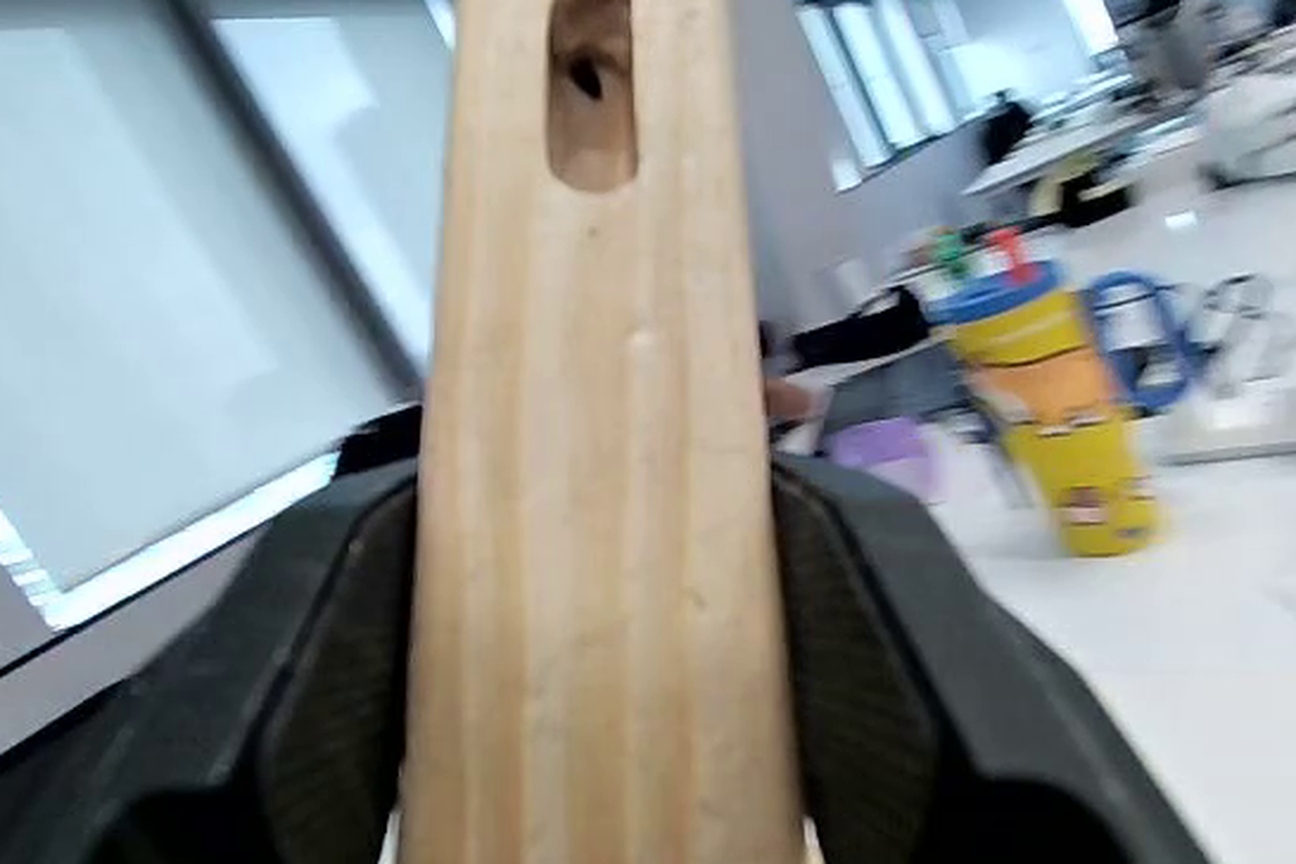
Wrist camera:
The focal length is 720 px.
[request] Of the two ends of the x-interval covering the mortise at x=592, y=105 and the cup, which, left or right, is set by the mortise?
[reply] left
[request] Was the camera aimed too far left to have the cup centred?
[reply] yes
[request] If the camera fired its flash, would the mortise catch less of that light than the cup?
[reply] no
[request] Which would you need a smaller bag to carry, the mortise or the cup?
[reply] the mortise
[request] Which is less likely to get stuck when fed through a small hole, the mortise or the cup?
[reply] the mortise
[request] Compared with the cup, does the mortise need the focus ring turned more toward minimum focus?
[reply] yes
